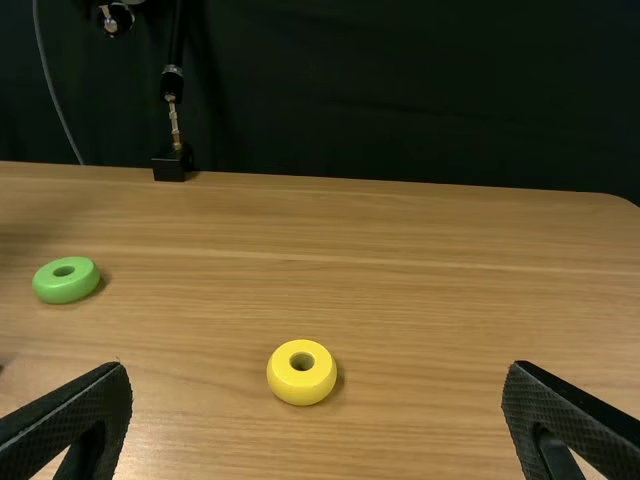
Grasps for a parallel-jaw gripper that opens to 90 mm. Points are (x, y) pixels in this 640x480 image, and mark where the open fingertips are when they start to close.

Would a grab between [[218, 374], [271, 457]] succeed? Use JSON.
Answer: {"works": false, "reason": "misses"}

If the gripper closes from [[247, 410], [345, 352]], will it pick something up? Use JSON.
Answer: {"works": true}

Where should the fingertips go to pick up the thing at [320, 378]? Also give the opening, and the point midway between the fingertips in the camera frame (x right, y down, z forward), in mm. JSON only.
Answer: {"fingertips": [[252, 378], [351, 381]], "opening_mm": 70, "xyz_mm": [-8, 99, 277]}

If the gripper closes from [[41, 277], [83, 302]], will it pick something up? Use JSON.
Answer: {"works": true}

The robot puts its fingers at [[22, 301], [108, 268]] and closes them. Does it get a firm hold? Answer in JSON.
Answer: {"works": true}

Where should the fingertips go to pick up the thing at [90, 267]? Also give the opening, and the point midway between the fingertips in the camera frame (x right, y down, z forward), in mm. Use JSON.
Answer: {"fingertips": [[22, 300], [112, 272]], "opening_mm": 74, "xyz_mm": [-225, 41, 356]}

